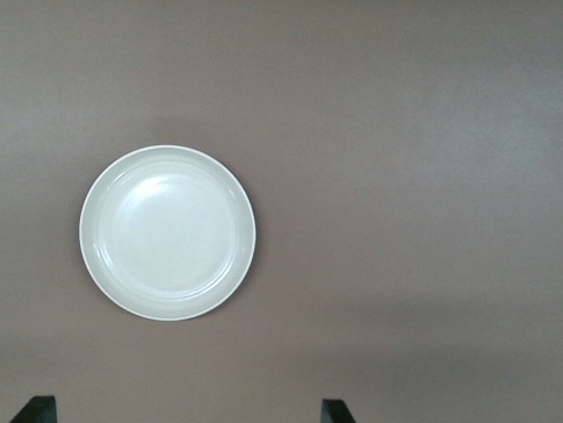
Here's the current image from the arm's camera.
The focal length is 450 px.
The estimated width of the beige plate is 20.1cm.
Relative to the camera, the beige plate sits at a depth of 52.7cm.
